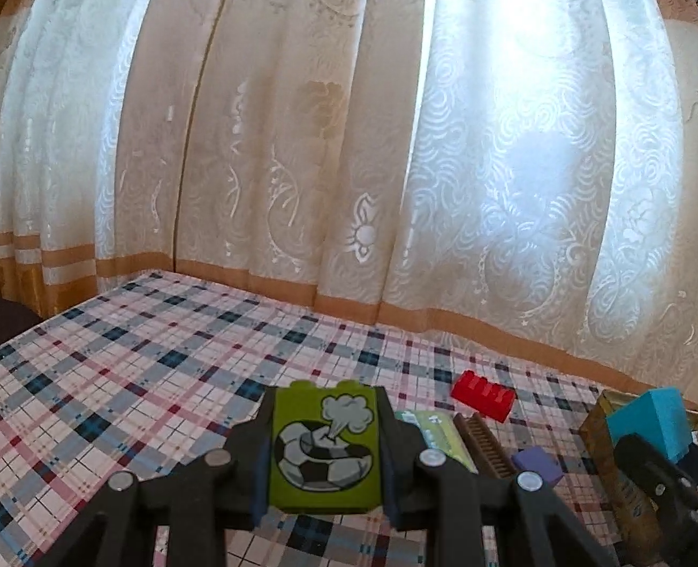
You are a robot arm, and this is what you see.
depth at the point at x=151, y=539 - 49 millimetres
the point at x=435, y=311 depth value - 417 millimetres
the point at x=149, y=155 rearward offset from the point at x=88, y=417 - 213 millimetres
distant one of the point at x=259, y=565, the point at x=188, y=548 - The point at x=259, y=565
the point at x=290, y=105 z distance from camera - 353 millimetres
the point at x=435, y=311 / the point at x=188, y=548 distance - 403 millimetres
